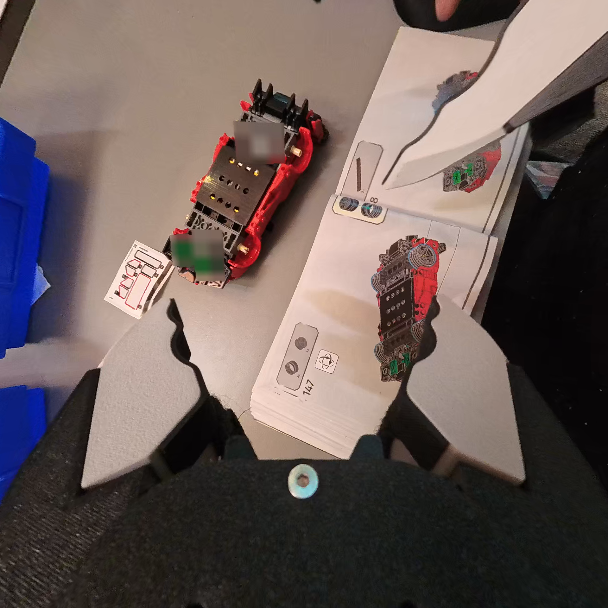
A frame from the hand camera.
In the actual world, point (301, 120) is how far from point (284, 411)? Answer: That's roughly 23.3 cm.
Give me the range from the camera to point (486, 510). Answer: Depth: 4.8 cm.
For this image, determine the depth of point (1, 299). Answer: Approximately 22.0 cm.
